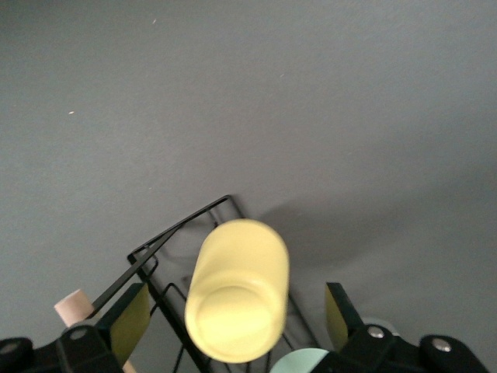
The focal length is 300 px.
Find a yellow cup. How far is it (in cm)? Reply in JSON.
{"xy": [235, 310], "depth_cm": 18.1}
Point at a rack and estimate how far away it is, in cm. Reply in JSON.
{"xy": [144, 260], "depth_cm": 32.7}
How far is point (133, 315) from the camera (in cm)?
13.3
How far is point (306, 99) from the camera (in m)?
0.30
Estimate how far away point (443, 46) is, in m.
0.28
